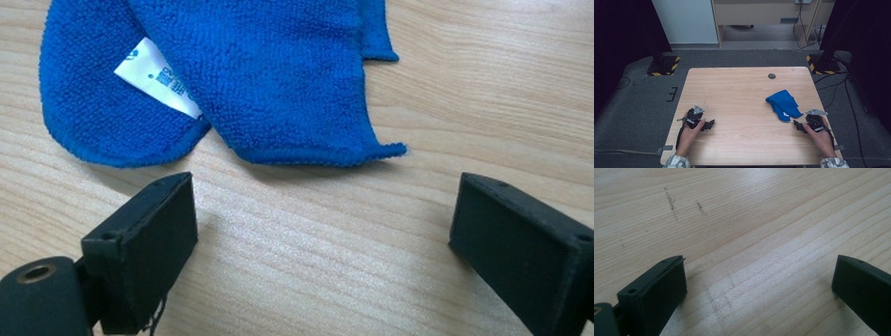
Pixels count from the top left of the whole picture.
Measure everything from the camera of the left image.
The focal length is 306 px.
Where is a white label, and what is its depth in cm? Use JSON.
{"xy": [158, 77], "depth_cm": 12.1}
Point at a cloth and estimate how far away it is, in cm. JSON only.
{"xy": [232, 77], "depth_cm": 10.9}
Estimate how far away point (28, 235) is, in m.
0.102
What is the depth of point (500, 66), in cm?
13.6
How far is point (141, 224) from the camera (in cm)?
6.2
